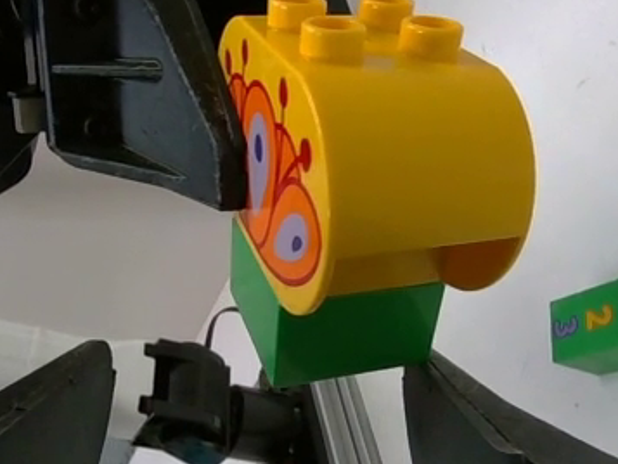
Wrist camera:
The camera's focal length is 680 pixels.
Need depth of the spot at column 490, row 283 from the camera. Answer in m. ~0.11 metres
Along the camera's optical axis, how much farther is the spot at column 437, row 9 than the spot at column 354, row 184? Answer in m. ~0.51 metres
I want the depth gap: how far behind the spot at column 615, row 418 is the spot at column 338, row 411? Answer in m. ~0.21 metres
